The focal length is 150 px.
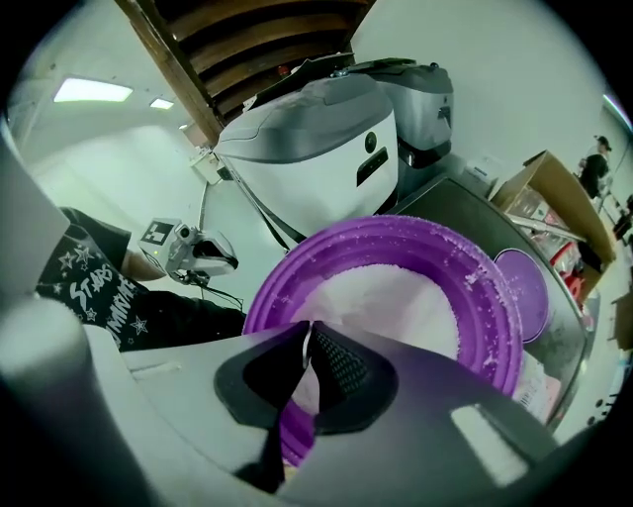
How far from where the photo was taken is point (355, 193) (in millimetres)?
390

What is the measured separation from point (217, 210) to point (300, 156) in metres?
2.83

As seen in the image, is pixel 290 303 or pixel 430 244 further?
pixel 290 303

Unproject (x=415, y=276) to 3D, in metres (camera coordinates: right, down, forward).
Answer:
(0.092, 0.025, 0.119)

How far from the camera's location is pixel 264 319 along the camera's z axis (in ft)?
0.32

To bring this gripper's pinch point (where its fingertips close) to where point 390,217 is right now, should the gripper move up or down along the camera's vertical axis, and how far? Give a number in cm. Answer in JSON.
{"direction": "up", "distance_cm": 7.4}

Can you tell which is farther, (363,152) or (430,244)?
(363,152)

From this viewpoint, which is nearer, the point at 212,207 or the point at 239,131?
the point at 239,131

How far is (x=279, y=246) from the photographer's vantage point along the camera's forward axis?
150.5 cm

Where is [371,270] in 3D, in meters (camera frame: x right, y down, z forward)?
(0.056, 0.021, 0.138)

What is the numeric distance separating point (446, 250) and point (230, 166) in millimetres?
550

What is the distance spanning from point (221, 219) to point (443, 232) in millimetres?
2704

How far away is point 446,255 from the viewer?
0.08 m

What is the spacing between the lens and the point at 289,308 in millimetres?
124

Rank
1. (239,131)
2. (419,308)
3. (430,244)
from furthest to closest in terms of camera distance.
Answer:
(239,131) → (419,308) → (430,244)

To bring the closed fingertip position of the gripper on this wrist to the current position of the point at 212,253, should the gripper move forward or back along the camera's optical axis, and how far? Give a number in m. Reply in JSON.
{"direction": "forward", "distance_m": 0.141}

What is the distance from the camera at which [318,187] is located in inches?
12.98

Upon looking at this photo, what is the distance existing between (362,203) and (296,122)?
29.0 cm

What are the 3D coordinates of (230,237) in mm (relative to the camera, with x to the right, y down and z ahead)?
(-1111, -165, 1864)

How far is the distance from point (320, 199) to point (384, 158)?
250mm

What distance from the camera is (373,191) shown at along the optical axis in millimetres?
440

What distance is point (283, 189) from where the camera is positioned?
34.1 centimetres

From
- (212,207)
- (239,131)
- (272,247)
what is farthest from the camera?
(212,207)

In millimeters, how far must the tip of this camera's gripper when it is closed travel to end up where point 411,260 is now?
100

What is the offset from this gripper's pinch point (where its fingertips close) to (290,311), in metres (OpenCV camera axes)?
(-0.014, 0.002, 0.019)

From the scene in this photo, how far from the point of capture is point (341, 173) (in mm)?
328
